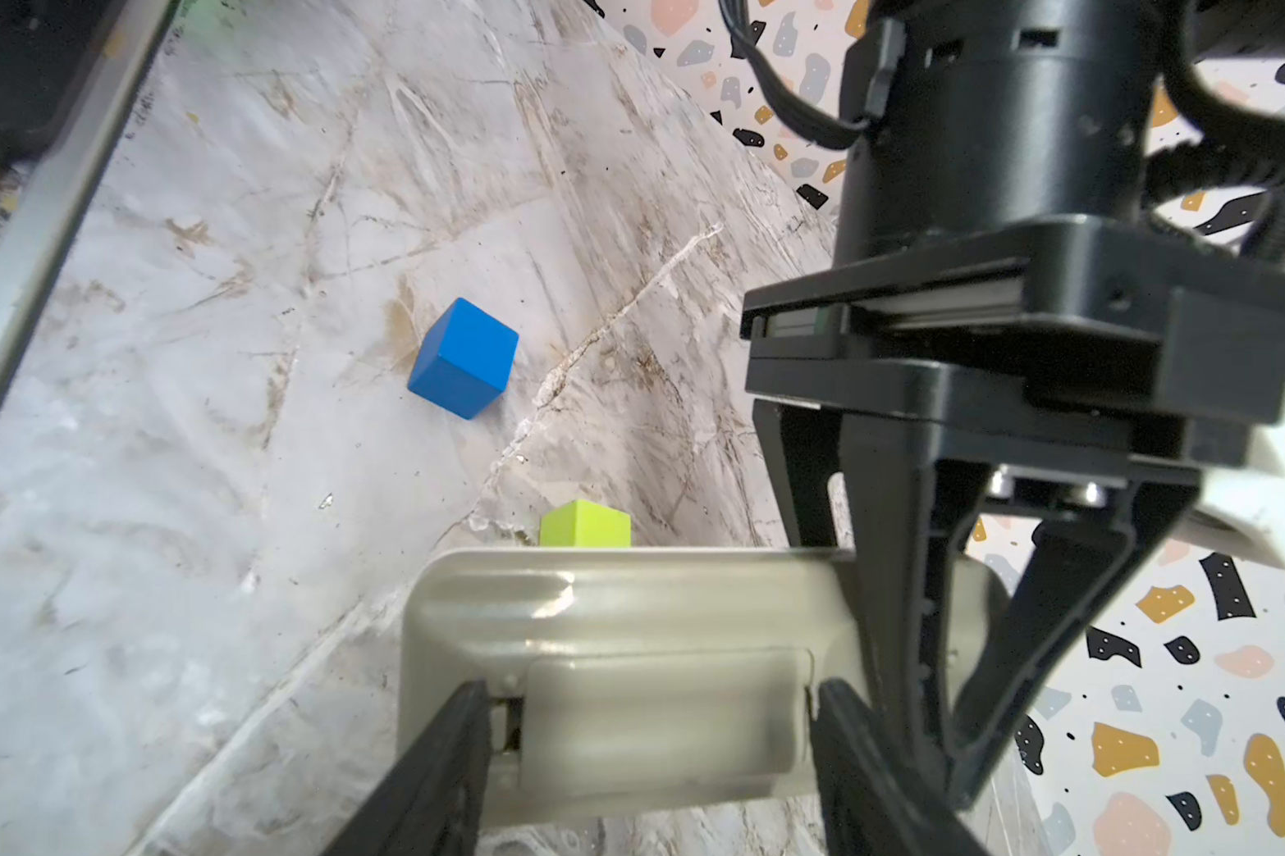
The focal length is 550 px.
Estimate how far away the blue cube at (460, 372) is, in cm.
21.4
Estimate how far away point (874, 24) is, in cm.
11.2
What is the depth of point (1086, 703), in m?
0.539
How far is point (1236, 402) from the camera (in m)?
0.078
